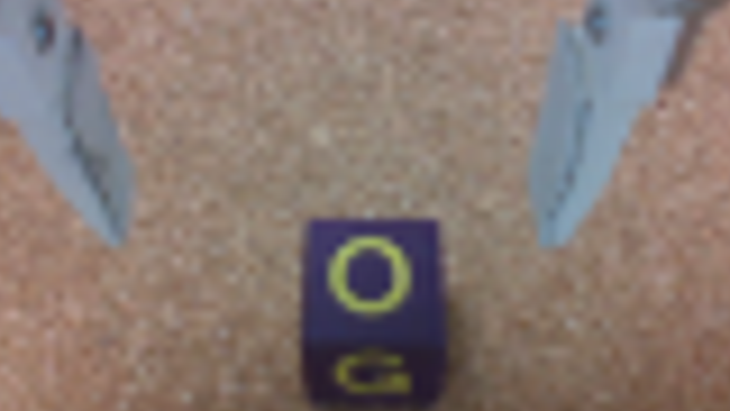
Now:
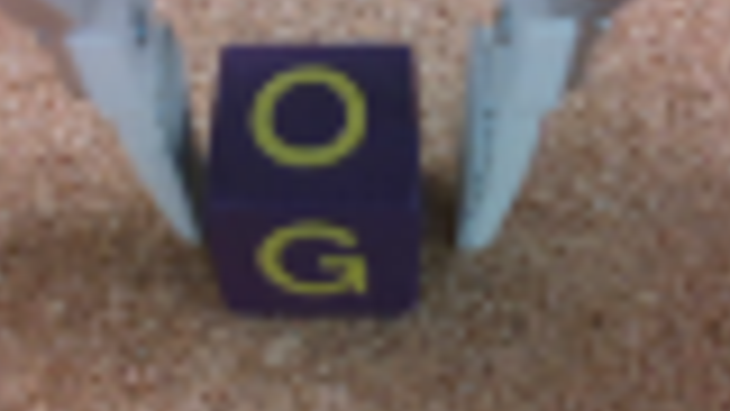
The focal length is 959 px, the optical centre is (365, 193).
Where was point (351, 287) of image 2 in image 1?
[397, 390]
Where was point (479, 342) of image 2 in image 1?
out of view
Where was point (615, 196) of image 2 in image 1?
[584, 316]
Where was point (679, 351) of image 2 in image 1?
out of view
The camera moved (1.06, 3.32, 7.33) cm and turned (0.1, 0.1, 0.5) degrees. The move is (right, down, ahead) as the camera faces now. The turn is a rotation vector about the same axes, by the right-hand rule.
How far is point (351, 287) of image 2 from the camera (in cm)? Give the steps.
In image 1: (397, 390)
Lens distortion: small
Corrected for the turn = (397, 390) rotated by (-0.1, -0.1, -0.5) degrees = (397, 391)
Shift in y = 391 - 287 = 104 px
Pixels from centre = 391 - 193 = 198 px
Depth = (focal length * move down - pixels from centre * move ahead) / shift = (959 * 3.32 - 198 * 7.33) / 104 = (3183.88 - 1451.34) / 104 = 1732.54 / 104 = 16.7 cm
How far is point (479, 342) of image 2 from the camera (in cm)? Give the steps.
In image 1: out of view, so can't triangulate
Estimated depth ~ 17.2 cm
